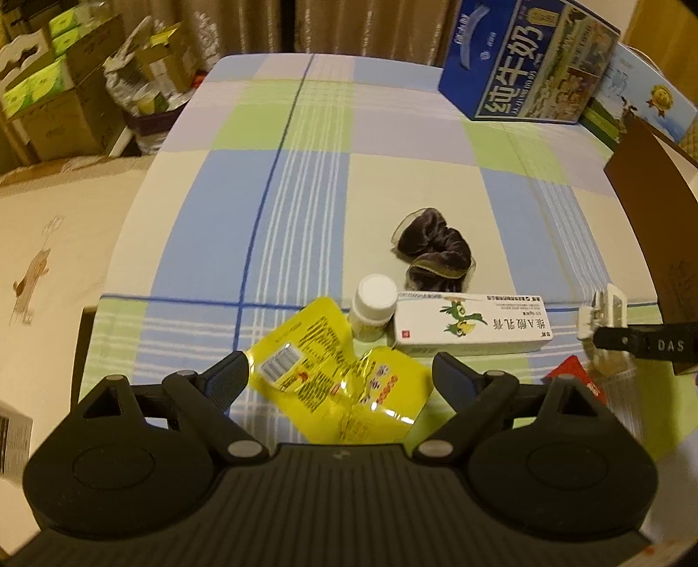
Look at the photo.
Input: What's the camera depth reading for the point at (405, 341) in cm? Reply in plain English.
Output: The point at (405, 341) has a depth from the camera of 19.7 centimeters.
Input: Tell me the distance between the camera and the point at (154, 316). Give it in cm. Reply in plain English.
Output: Relative to the camera, the point at (154, 316) sits at a depth of 21.3 centimeters.
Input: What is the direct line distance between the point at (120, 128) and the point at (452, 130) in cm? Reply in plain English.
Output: The Euclidean distance from the point at (120, 128) to the point at (452, 130) measures 102.1 centimeters.
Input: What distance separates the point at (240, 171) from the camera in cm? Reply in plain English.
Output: The depth of the point at (240, 171) is 29.2 centimeters.
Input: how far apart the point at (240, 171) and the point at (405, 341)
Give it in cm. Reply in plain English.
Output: Going straight from the point at (240, 171) to the point at (405, 341) covers 21.8 centimeters.
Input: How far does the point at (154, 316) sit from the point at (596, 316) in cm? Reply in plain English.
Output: A straight line from the point at (596, 316) to the point at (154, 316) would be 36.5 centimeters long.
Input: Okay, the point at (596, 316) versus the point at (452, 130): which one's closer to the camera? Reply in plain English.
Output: Looking at the point at (596, 316) and the point at (452, 130), what sits nearer the lens is the point at (596, 316).
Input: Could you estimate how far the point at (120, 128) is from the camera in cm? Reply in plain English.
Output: The distance between the lens and the point at (120, 128) is 80.8 centimeters.
